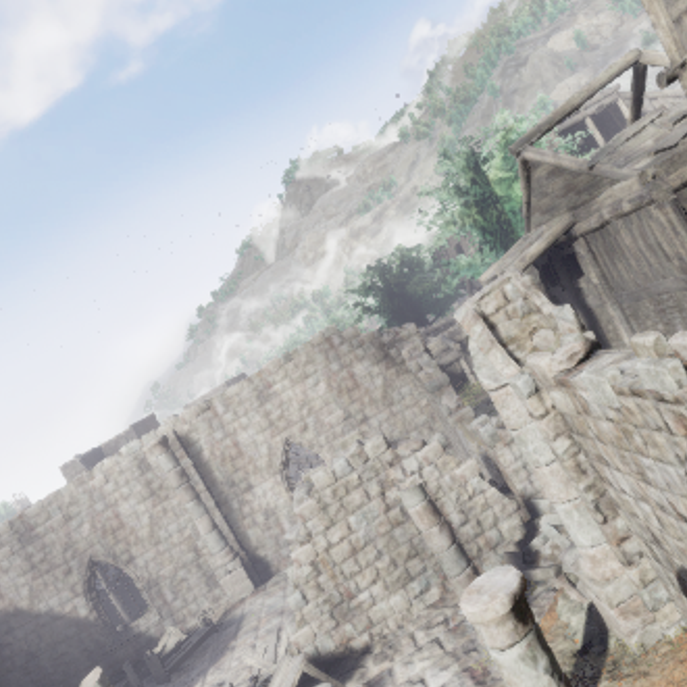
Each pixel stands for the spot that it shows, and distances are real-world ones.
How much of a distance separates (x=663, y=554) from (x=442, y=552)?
4.54m

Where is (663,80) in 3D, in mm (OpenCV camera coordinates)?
(6216, -5109, 12769)

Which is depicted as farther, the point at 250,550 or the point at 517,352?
the point at 250,550

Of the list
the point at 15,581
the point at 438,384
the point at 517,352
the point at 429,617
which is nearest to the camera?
the point at 517,352

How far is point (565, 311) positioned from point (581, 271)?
14.1m

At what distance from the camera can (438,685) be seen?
1232 centimetres

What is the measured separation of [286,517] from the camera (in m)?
24.9

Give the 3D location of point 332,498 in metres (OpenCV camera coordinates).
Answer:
(-0.24, 3.57, 15.35)

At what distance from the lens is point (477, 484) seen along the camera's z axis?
15532 millimetres

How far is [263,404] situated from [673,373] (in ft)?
65.1

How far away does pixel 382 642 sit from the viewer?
1510cm

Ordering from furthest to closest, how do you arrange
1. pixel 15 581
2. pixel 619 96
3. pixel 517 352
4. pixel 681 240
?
pixel 619 96
pixel 15 581
pixel 681 240
pixel 517 352

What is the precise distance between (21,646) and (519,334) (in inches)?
904

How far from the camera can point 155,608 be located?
24.7 m

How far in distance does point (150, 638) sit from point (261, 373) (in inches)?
414

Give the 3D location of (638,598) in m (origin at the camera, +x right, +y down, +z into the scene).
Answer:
(4.40, 3.79, 9.81)

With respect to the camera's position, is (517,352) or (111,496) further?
(111,496)

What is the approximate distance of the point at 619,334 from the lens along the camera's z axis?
22.0 meters

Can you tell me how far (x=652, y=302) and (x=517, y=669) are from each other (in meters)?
16.0

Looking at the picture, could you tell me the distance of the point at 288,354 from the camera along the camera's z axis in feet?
81.5

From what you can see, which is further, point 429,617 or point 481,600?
point 429,617

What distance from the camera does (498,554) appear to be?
15.4 meters

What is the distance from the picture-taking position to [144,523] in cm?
2470
